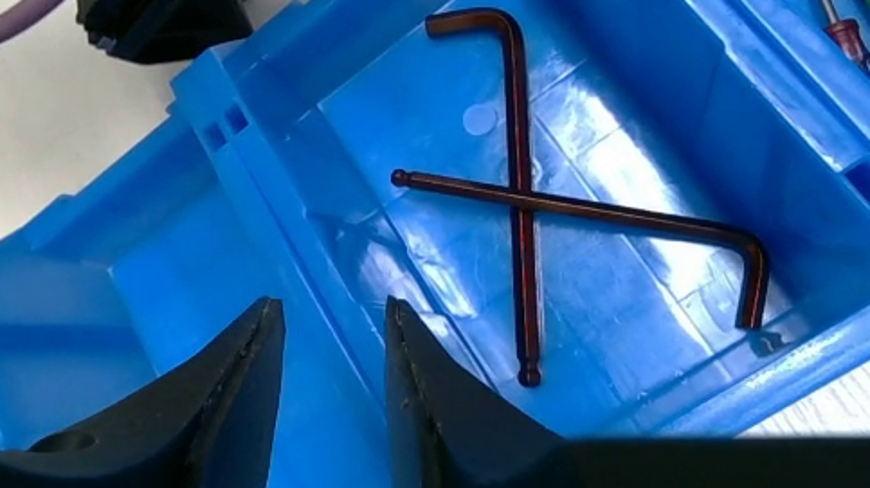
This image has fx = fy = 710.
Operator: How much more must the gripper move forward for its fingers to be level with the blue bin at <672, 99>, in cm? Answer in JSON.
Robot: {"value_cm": 13.2}
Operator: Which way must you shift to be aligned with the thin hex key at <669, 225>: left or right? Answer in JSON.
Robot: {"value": "right"}
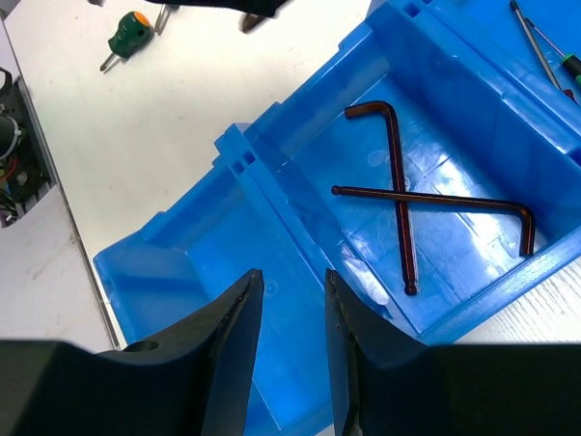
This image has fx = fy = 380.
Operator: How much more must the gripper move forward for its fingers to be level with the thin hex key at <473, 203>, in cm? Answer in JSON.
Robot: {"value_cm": 12.7}
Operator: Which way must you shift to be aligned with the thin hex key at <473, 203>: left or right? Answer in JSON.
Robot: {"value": "right"}
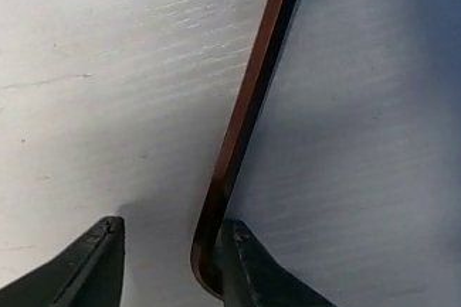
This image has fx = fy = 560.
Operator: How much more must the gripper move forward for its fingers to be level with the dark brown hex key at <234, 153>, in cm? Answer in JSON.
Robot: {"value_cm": 1.0}
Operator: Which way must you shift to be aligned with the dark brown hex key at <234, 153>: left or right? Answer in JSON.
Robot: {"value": "right"}
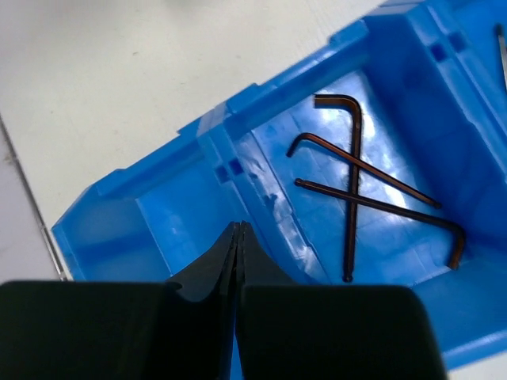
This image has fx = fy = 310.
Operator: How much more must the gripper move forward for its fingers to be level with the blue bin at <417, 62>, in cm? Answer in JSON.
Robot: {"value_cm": 11.1}
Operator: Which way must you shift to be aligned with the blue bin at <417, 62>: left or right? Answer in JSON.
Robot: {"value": "right"}
